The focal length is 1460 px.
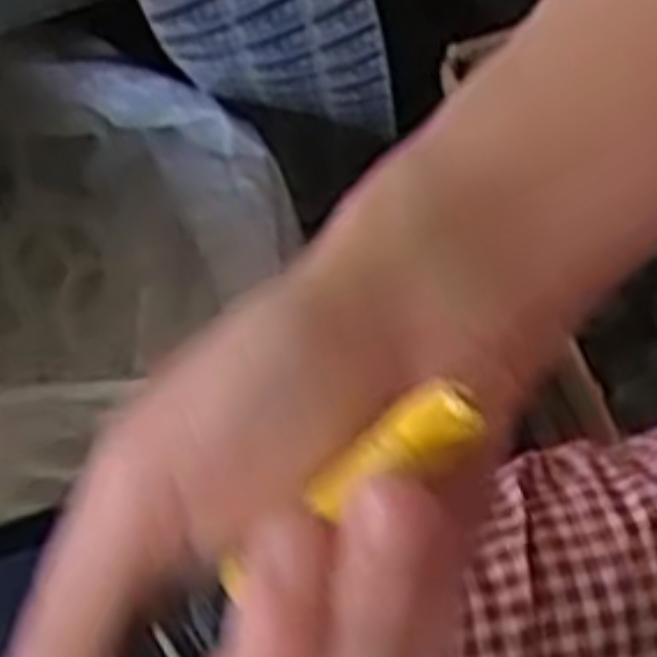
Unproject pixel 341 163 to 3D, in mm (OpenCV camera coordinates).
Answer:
(8, -104, 924)

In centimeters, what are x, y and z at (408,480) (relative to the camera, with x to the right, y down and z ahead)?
(1.4, 2.7, 26.1)

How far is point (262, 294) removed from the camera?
0.293m

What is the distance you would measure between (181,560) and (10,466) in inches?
16.97

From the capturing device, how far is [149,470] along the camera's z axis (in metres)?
0.282

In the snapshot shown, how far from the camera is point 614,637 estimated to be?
1.456 feet

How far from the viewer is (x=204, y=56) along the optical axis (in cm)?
71.9

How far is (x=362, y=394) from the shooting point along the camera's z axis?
29.3cm

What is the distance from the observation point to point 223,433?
285 mm

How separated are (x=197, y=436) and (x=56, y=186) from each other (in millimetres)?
572

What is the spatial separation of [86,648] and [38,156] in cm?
58.4

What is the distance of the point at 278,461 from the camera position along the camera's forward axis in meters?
0.286

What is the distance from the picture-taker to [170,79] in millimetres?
808

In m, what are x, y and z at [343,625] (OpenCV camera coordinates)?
(0.003, 0.053, 0.257)

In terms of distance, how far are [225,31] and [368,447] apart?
456 millimetres

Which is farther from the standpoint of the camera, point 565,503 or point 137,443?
point 565,503

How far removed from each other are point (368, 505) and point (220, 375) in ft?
0.153

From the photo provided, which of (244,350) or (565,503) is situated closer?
(244,350)

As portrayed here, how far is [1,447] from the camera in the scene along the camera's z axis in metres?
0.699

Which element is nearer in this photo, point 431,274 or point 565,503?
point 431,274

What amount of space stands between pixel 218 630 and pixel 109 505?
0.033 meters
